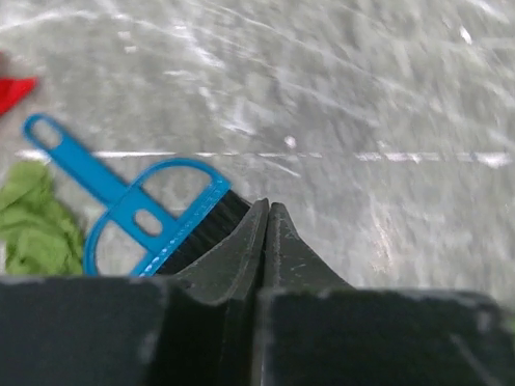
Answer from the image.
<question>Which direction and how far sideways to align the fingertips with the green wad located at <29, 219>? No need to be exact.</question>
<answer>left by 15 centimeters</answer>
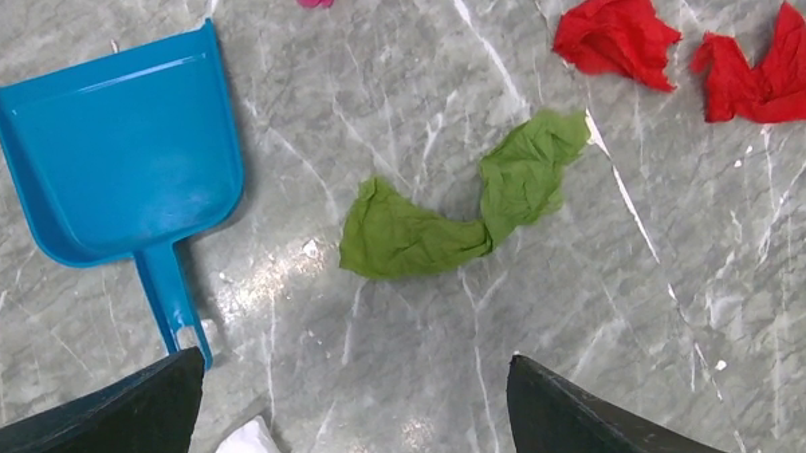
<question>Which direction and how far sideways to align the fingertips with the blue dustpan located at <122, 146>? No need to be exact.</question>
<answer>left by 14 centimeters</answer>
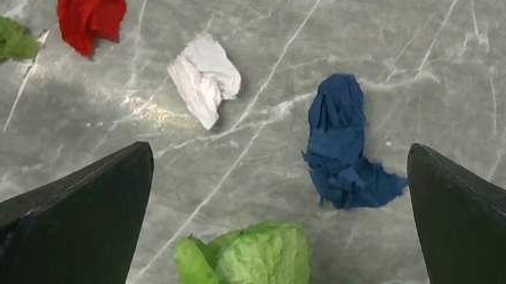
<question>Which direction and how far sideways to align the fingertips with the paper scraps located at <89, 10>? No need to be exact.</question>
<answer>left by 18 centimeters</answer>
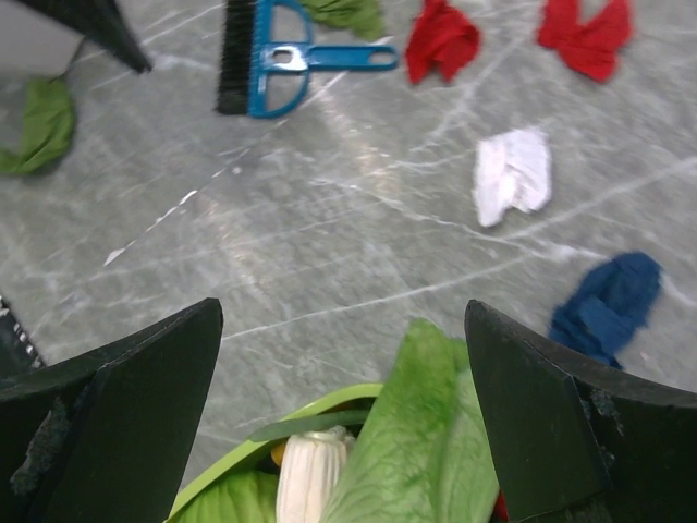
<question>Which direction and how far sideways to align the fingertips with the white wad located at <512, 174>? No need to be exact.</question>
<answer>right by 13 centimeters</answer>
